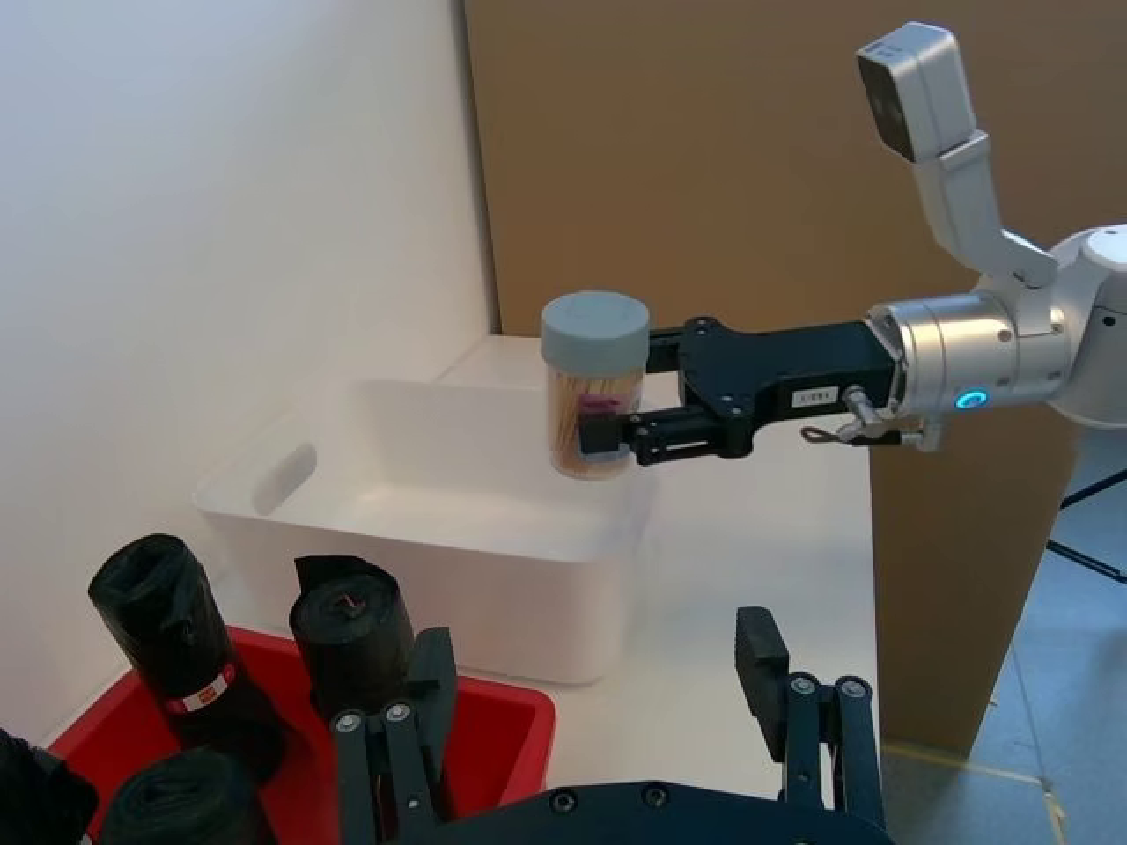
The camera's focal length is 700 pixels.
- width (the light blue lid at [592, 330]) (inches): 2
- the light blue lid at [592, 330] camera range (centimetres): 31
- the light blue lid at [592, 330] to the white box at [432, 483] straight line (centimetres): 36
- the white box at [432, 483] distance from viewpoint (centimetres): 62
